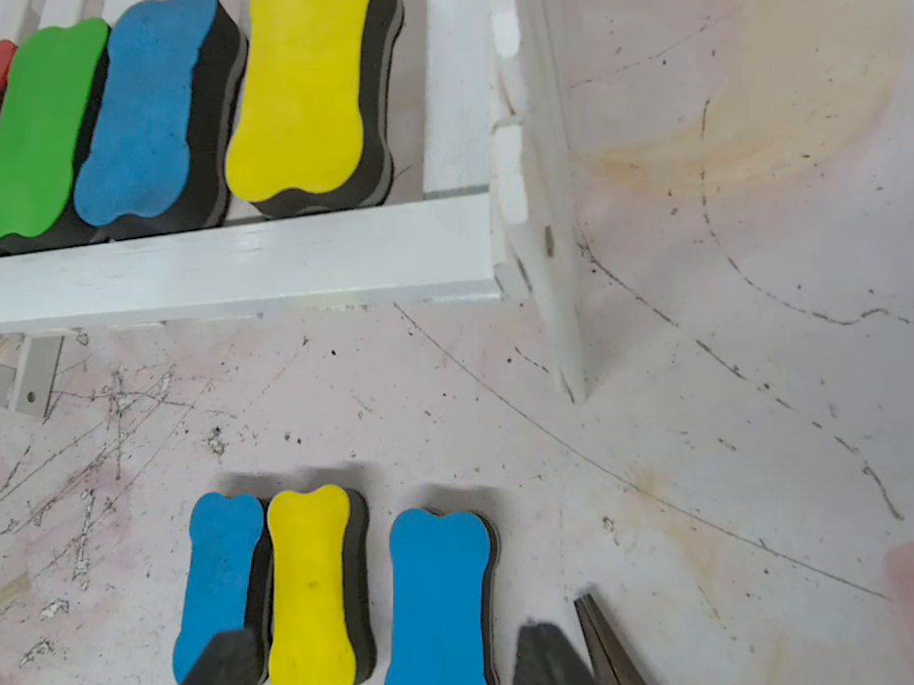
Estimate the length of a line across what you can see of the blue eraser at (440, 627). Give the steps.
Real span ~ 3.5 cm
Edges: (392, 625), (488, 629)
Apparent span = sqrt((488 - 392)**2 + (629 - 625)**2) = 96 px
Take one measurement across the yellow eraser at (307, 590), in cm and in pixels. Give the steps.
Real span ~ 3.6 cm
Edges: (274, 591), (366, 590)
Apparent span = sqrt((366 - 274)**2 + (591 - 590)**2) = 92 px
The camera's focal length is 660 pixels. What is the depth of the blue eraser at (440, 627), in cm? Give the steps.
Depth = focal length * real span / apparent span = 660 * 3.5 / 96 = 24.1 cm
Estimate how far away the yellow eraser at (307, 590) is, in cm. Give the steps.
Depth = focal length * real span / apparent span = 660 * 3.6 / 92 = 25.8 cm
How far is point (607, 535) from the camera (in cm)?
24.5
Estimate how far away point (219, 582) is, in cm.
27.1
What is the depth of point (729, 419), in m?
0.243
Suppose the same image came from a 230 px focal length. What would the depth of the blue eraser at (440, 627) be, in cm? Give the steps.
Depth = focal length * real span / apparent span = 230 * 3.5 / 96 = 8.4 cm
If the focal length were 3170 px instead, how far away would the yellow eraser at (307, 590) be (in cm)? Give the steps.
Depth = focal length * real span / apparent span = 3170 * 3.6 / 92 = 124.0 cm
